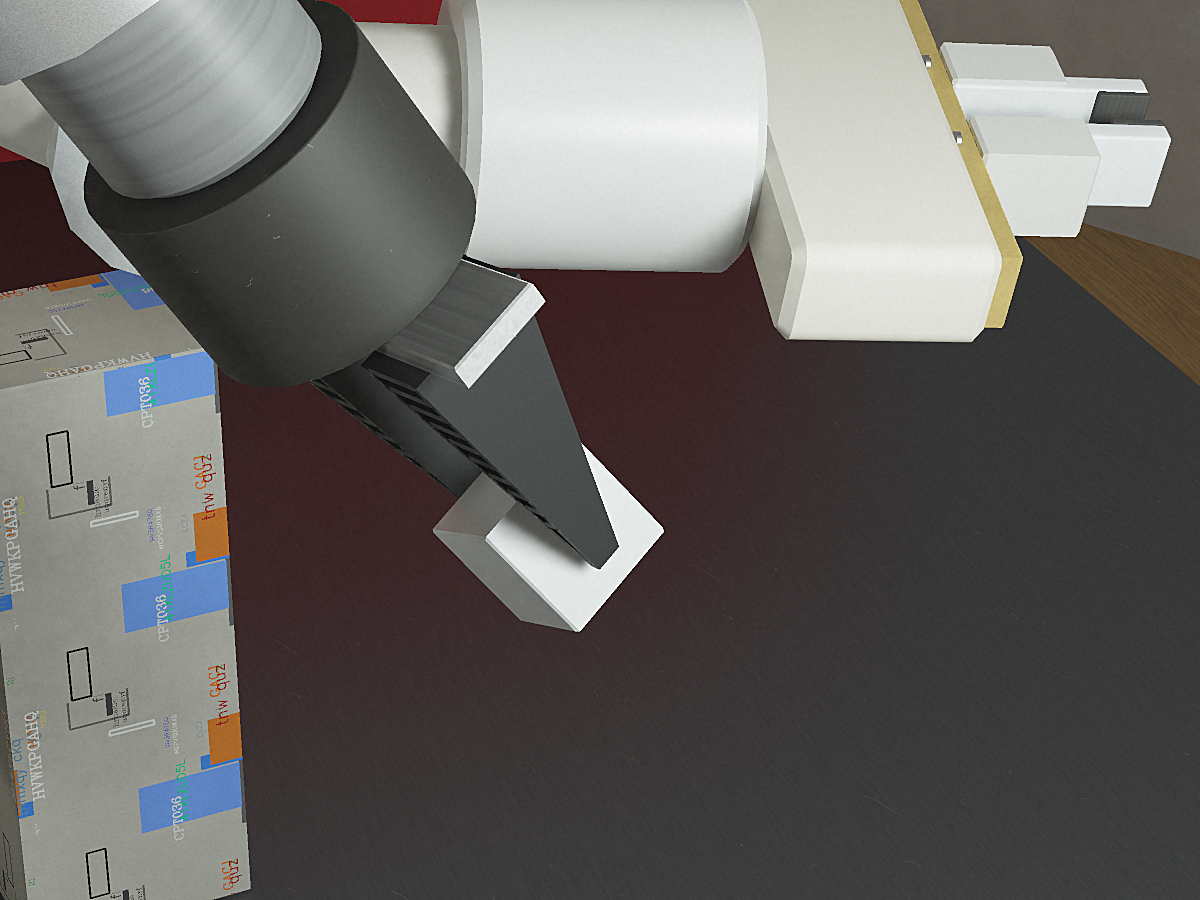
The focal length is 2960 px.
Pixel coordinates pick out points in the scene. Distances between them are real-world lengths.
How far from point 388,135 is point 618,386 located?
713 mm

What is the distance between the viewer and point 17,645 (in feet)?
2.883

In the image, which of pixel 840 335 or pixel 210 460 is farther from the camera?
pixel 210 460

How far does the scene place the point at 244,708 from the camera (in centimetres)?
105.4

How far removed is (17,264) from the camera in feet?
4.577

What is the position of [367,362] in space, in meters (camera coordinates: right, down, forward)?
(-0.046, -0.017, 0.592)

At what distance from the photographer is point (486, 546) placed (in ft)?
2.106

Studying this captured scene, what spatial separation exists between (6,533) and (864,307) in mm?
288

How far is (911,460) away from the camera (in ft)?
4.011

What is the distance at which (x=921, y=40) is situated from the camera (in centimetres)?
77.8

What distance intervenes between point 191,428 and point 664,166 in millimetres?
219

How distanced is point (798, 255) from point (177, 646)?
0.292m

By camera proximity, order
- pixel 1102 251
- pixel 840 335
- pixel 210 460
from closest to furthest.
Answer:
1. pixel 840 335
2. pixel 210 460
3. pixel 1102 251

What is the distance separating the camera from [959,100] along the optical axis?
767 mm

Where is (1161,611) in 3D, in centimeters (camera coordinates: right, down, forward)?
(21.1, 6.1, 111.5)

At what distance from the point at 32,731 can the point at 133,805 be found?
46mm

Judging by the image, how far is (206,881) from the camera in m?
0.948

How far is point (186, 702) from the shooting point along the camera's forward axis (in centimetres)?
91.5

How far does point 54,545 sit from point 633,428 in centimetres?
41.7

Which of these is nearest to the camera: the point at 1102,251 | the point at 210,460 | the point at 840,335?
the point at 840,335

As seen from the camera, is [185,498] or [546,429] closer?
[546,429]

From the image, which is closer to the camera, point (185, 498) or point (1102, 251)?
point (185, 498)

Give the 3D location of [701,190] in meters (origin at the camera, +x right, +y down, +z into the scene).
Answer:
(0.025, -0.063, 0.720)
